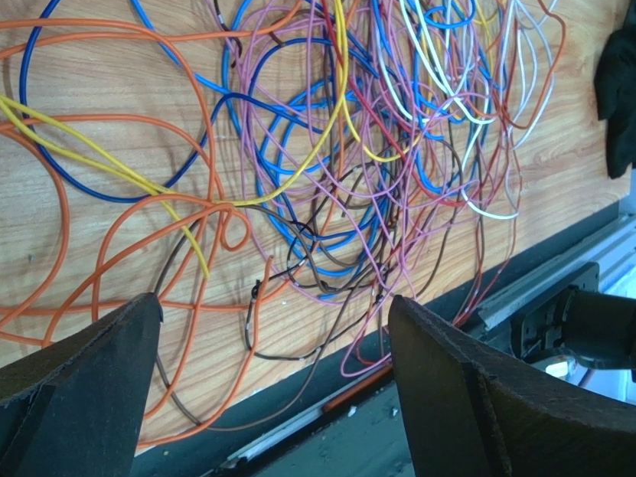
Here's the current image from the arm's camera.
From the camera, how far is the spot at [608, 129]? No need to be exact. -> 0.56 metres.
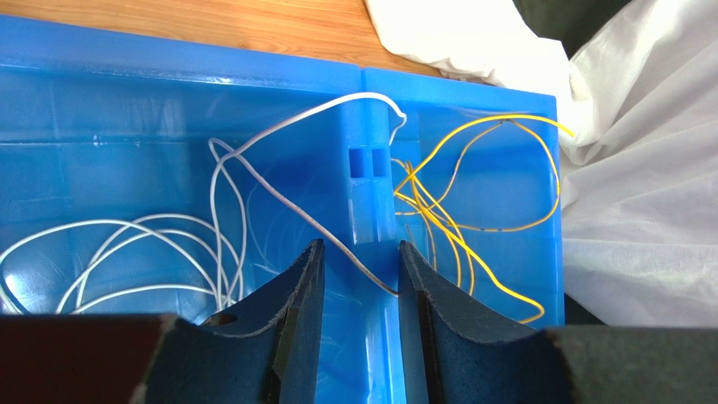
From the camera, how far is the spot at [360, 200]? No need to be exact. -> 0.13 metres.
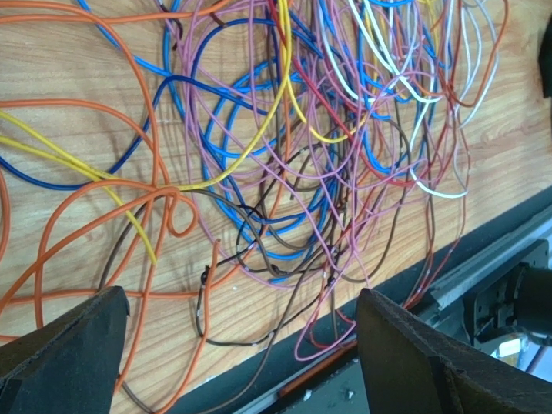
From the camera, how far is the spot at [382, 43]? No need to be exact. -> 0.27 metres.
